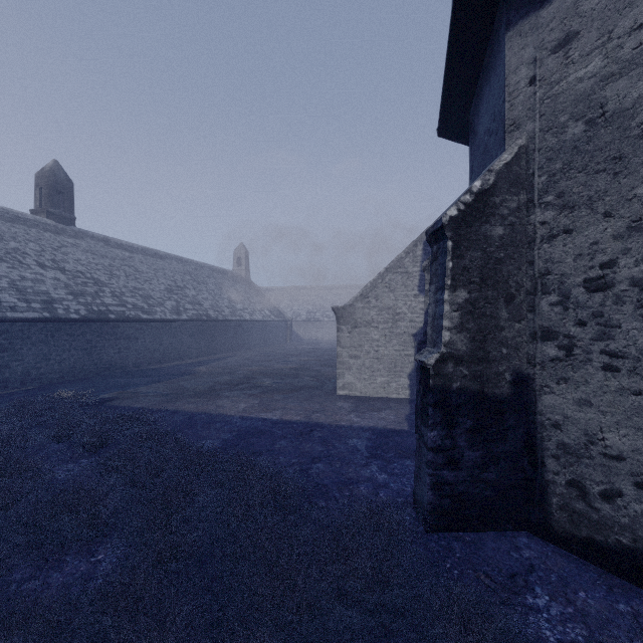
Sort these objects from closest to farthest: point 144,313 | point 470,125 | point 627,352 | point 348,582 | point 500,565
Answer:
point 348,582
point 627,352
point 500,565
point 470,125
point 144,313

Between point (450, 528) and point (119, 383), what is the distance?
14.6 m

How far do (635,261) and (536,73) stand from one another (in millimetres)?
2700

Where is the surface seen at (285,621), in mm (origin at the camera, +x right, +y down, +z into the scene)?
(-293, 2465, 2643)

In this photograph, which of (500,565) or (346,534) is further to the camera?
(500,565)

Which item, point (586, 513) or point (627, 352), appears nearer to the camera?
point (627, 352)

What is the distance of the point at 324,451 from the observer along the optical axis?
6754mm

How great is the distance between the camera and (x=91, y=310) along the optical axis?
16.3 meters

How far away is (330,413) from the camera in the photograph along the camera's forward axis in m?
9.55

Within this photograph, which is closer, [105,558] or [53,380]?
[105,558]

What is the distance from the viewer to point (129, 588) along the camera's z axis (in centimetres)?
274

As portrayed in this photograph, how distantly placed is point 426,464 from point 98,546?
13.7ft

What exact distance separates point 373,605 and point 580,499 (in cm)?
273

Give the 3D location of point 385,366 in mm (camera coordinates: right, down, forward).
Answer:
(2302, 1613, 11602)

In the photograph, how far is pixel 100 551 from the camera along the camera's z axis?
3.70 m

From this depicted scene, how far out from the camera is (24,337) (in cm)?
1328

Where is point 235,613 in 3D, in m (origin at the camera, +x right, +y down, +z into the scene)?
(-0.72, 2.45, 2.70)

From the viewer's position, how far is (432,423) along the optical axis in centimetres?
416

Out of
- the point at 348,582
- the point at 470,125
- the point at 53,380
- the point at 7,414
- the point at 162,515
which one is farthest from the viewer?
the point at 53,380

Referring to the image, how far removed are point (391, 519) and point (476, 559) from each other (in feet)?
3.29

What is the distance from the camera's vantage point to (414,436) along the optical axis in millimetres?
7641

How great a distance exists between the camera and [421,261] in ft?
37.1

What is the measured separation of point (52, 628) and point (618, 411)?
553 cm
